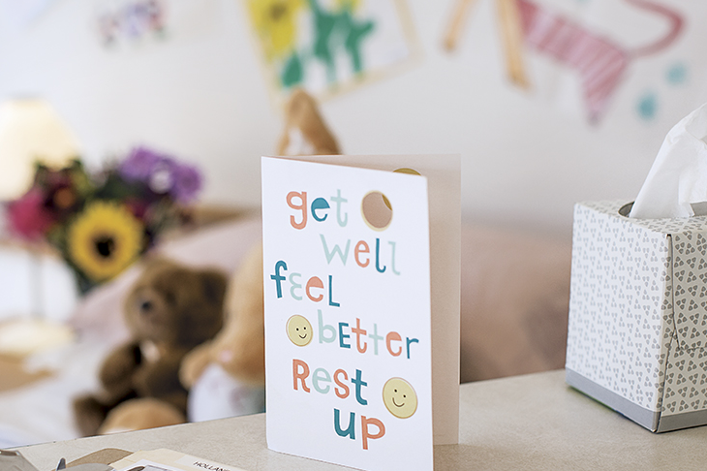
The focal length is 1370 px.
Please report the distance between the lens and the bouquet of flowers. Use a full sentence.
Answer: The bouquet of flowers lies at roughly 203 cm from the camera.
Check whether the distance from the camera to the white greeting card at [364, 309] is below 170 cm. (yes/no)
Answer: yes
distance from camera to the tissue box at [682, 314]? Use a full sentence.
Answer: The camera sees the tissue box at [682, 314] at a depth of 80 cm.
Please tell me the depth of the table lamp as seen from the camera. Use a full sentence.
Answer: The distance between the camera and the table lamp comes out to 221 cm.
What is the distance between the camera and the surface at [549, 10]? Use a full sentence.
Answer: Along the camera's viewing axis, the surface at [549, 10] is 169 cm out.
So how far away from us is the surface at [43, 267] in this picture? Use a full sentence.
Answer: Looking through the camera, the surface at [43, 267] is about 259 cm away.
